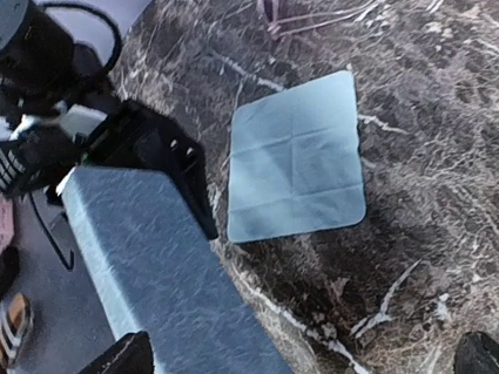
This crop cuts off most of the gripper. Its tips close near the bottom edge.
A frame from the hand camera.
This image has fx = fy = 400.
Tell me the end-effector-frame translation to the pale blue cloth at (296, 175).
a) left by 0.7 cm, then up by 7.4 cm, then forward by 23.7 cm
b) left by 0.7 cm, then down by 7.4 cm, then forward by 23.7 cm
b)
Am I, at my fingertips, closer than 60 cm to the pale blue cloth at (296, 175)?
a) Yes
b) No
a)
